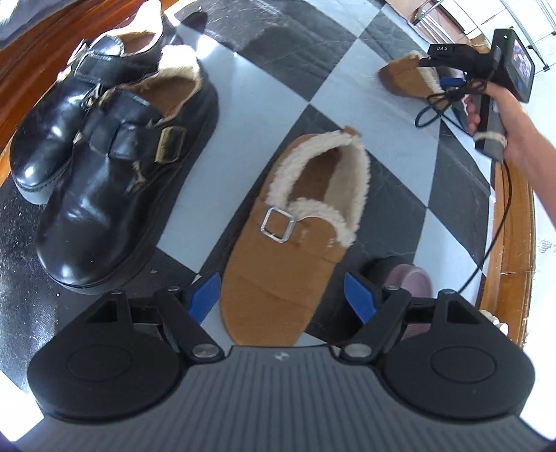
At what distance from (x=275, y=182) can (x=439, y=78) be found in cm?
38.2

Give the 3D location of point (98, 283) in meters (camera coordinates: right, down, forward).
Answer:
(-0.168, 0.062, 0.189)

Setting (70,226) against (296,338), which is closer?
(70,226)

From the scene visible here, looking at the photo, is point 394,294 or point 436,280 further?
point 436,280

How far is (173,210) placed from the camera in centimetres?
25.5

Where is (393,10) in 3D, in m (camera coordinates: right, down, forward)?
(0.368, -0.673, 0.589)

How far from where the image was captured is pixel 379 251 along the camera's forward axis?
1.165 feet

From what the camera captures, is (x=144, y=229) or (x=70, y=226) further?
(x=144, y=229)

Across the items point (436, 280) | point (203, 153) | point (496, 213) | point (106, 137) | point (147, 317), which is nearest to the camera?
point (147, 317)

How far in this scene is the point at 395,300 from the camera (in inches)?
3.35

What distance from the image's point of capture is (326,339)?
29.7cm

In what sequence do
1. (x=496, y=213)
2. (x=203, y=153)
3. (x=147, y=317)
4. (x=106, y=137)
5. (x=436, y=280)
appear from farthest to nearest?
(x=496, y=213), (x=436, y=280), (x=203, y=153), (x=106, y=137), (x=147, y=317)

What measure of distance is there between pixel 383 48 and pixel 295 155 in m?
0.471

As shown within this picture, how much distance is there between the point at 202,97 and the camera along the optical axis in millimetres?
215

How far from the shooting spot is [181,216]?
257 millimetres

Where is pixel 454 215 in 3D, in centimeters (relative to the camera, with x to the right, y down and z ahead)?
(36.3, -0.3, 45.8)

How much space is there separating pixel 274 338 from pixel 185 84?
250 millimetres

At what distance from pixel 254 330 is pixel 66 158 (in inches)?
9.80

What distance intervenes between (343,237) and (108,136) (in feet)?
0.678

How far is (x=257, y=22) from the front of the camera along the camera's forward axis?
1.143 ft

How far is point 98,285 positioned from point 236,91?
28.1 centimetres

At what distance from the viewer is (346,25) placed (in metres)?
0.444

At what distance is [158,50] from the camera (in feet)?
0.613
